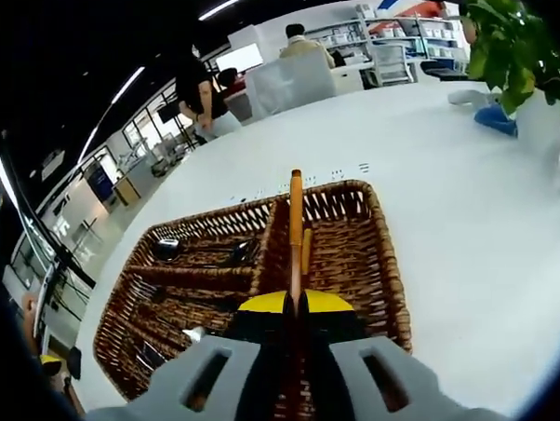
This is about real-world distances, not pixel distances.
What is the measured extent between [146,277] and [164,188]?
0.51 m

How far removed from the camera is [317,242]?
197 millimetres

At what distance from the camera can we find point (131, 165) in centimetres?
392.5

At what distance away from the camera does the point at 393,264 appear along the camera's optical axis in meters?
0.10

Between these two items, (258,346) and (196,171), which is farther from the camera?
(196,171)

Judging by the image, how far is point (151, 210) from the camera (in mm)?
526

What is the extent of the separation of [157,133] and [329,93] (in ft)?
17.36

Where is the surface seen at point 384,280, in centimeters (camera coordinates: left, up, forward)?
(-7.0, -4.9, 11.5)

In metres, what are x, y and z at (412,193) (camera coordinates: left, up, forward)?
(-0.158, 0.019, 0.197)

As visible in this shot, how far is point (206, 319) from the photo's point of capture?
0.569 ft

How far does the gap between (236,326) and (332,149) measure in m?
0.35

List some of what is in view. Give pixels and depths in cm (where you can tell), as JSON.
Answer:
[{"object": "basket", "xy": [375, 264], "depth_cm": 15.1}, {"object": "green potted plant", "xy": [510, 42]}]

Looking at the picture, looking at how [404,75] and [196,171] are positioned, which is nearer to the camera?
[196,171]

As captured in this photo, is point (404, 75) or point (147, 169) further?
point (147, 169)

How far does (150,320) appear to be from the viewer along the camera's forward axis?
7.60 inches

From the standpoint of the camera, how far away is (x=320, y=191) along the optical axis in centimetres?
18.8

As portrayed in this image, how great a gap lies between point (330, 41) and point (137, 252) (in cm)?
465.3

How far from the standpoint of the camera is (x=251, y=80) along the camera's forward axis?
85.5 cm
